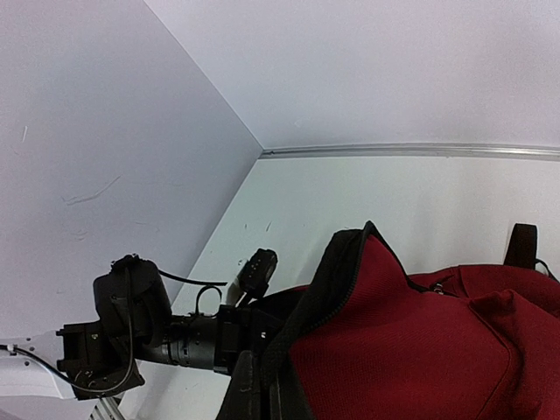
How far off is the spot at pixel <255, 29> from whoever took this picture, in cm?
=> I'd estimate 49 cm.
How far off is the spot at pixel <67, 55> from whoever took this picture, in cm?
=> I'd estimate 43 cm.
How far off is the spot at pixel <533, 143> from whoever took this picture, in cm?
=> I'd estimate 38 cm.
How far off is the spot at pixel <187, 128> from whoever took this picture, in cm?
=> I'd estimate 65 cm.
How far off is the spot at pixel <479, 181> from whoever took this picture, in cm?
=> I'd estimate 41 cm.
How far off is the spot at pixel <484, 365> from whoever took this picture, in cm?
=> I'd estimate 22 cm.
